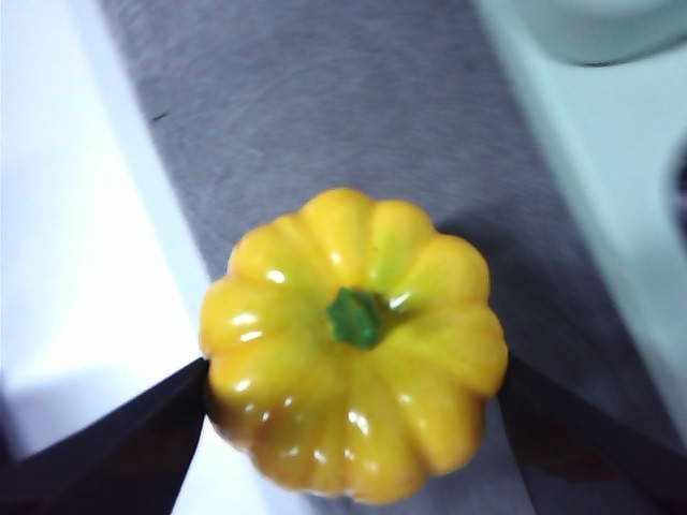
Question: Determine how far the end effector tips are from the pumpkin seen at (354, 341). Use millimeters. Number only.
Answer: 27

